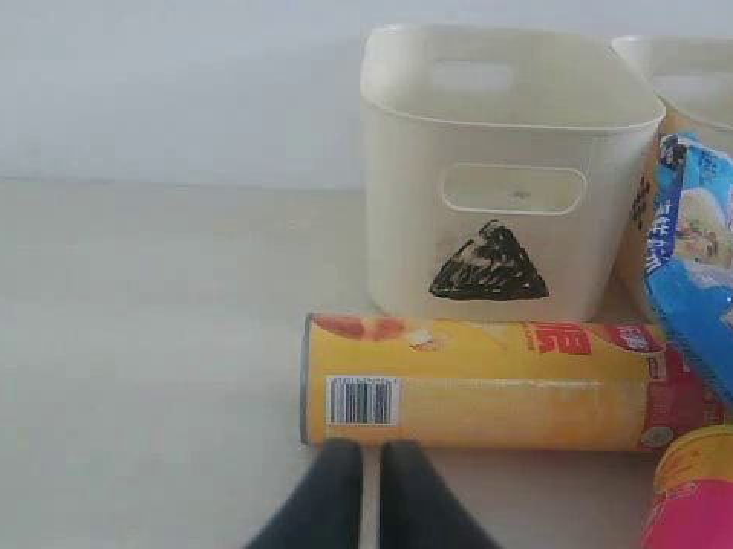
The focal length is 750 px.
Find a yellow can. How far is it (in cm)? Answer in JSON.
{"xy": [493, 389], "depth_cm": 33.8}
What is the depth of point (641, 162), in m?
0.429
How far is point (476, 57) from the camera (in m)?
0.612
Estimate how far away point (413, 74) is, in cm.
60.9
